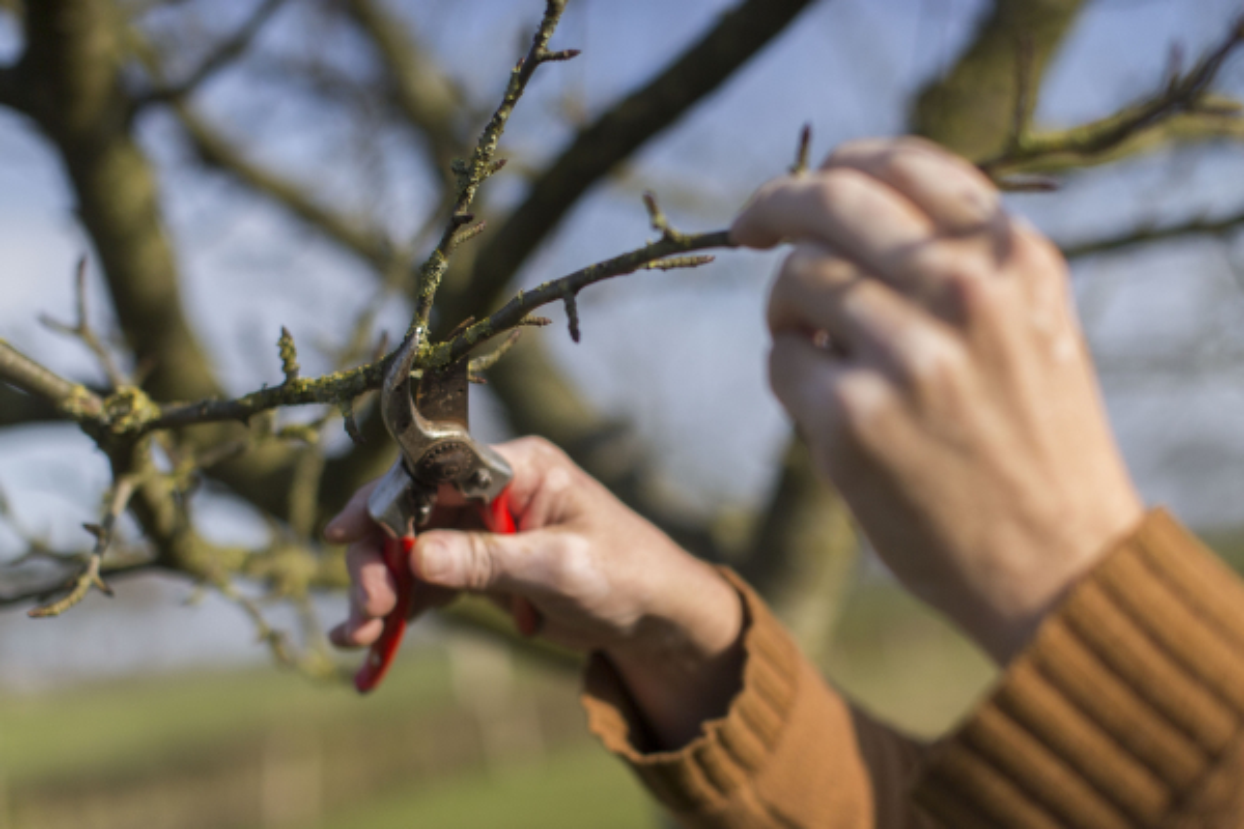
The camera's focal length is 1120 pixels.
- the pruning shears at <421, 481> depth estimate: 48.0cm
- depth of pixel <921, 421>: 34.2cm
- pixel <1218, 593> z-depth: 36.0cm
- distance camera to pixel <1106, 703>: 35.8cm
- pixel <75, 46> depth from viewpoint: 71.5cm
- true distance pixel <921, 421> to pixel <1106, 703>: 11.1cm
